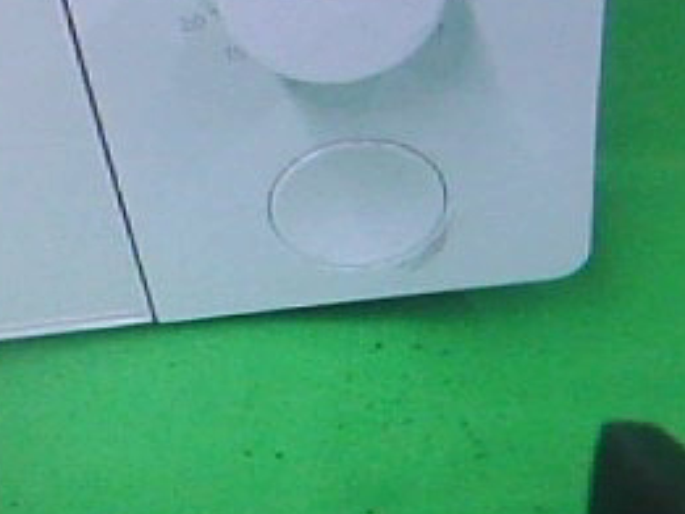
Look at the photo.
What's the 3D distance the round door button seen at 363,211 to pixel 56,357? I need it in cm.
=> 8.1
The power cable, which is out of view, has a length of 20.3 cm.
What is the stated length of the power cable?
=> The stated length of the power cable is 20.3 cm.
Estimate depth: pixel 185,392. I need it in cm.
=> 28.0
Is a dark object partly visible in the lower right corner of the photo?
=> Yes, it is.
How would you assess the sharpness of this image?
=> The image is somewhat blurry and grainy, with little fine detail.
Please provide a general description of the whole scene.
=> The photo shows the lower corner of a white appliance-like panel against a bright green surface with small dark specks. The panel has a round button outline below a partly visible white dial, and a dark line separates this section from the one on the left. A dark, rounded shape, probably part of the gripper, appears in the lower right corner.
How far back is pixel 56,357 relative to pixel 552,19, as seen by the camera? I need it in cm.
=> 6.1
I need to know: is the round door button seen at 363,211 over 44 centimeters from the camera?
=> nope
